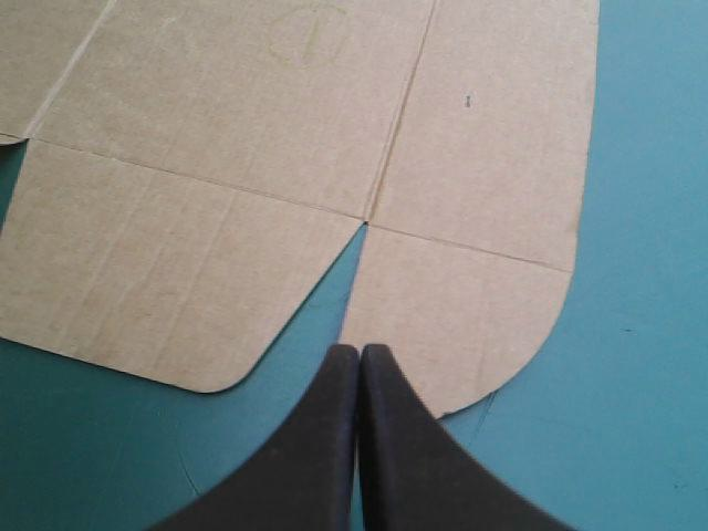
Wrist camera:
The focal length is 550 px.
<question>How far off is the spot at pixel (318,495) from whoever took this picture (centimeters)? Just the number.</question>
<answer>6.6</answer>
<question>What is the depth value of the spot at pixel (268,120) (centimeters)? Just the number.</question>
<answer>28.8</answer>
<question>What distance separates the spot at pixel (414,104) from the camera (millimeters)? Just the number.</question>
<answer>300</answer>
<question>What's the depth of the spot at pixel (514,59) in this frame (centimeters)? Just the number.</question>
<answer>32.1</answer>
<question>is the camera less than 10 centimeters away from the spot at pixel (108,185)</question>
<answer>no</answer>
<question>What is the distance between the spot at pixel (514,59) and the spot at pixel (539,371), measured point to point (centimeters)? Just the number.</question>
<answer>18.2</answer>
